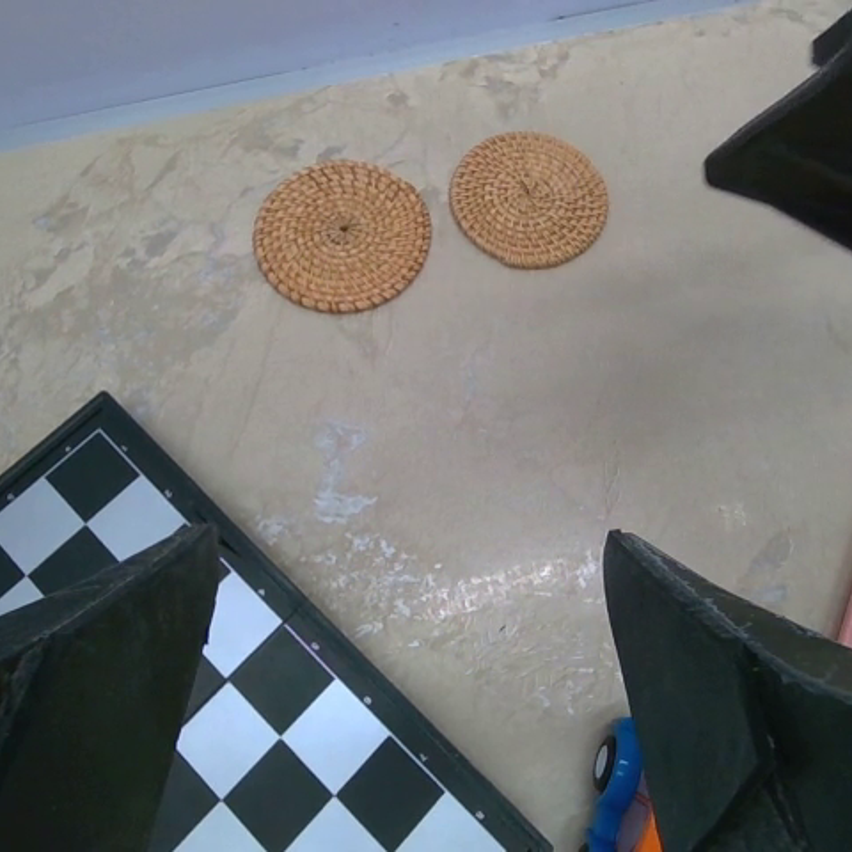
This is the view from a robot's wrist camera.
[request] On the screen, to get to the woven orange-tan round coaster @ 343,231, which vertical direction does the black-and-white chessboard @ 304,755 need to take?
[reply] up
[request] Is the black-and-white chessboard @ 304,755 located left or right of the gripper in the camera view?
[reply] left
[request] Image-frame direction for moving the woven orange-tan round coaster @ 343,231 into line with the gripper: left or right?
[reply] right
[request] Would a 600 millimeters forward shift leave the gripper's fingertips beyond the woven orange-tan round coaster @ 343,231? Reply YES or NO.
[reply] YES.
